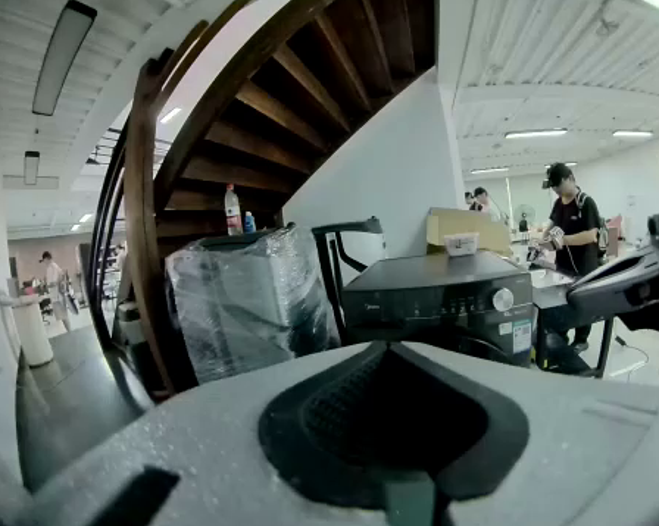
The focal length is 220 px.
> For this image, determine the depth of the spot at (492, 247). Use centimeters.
111.6 cm
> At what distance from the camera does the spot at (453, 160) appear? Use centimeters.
175.6 cm
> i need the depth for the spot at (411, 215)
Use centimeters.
189.1 cm
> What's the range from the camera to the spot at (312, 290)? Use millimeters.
1105 mm
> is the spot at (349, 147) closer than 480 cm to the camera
yes
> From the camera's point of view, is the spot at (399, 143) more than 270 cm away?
no
